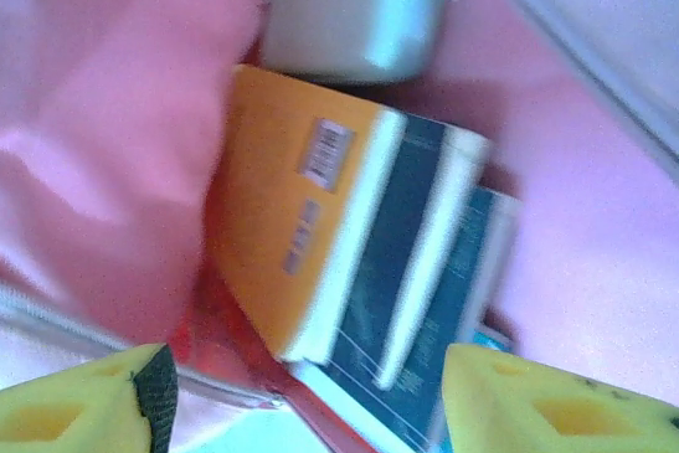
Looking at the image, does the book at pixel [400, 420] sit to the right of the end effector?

Yes

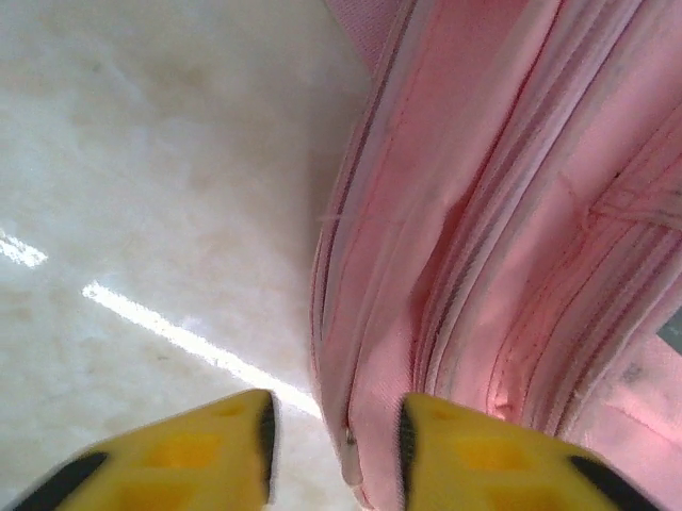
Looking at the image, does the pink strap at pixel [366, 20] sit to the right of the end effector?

Yes

